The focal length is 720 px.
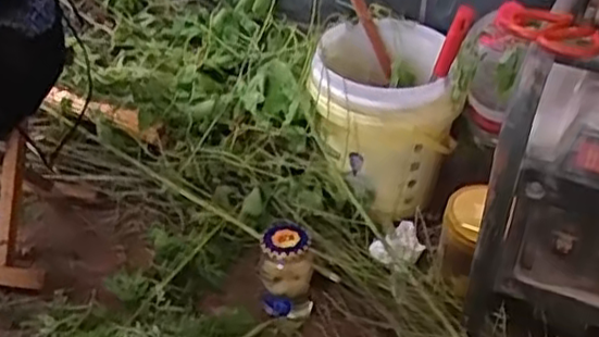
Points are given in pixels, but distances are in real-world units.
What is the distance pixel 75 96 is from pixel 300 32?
416 mm

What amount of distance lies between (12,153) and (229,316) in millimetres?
417

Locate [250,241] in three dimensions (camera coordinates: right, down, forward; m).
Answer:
(-0.082, 0.125, 1.226)

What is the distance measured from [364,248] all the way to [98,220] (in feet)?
1.529

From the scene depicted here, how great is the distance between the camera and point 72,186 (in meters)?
1.293

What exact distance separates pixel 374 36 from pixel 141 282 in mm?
596

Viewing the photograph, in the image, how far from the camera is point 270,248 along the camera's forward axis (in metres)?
1.031

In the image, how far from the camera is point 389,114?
1.147m

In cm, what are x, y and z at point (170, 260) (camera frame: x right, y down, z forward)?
(-20.5, 14.7, 116.8)

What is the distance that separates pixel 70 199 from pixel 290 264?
1.484ft

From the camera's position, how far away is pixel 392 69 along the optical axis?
135.4 centimetres

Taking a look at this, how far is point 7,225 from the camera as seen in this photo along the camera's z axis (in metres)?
1.157

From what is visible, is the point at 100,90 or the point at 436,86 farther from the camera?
the point at 100,90

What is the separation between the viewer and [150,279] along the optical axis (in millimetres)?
1105

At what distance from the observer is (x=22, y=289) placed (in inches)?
45.14

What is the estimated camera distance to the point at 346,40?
1.284m

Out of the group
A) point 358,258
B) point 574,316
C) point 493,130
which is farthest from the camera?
point 493,130

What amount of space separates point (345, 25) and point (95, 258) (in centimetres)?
59.1

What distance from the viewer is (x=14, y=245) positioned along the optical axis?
1.174 m

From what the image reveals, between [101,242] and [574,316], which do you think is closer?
[574,316]

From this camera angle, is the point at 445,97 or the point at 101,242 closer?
the point at 445,97

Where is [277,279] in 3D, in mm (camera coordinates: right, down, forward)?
(-32, 165, 1063)

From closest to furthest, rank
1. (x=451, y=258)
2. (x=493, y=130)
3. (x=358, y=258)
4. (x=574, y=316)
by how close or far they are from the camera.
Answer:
(x=574, y=316) < (x=451, y=258) < (x=358, y=258) < (x=493, y=130)
